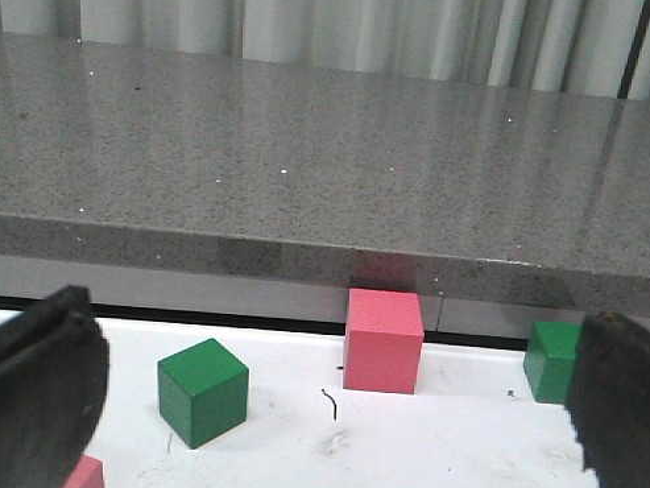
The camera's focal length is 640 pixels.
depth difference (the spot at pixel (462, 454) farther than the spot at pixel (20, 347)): 42 cm
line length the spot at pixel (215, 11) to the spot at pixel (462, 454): 88 cm
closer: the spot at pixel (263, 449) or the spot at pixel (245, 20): The spot at pixel (263, 449)
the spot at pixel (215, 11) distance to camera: 111 cm
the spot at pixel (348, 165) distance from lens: 72 cm
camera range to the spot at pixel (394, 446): 50 cm
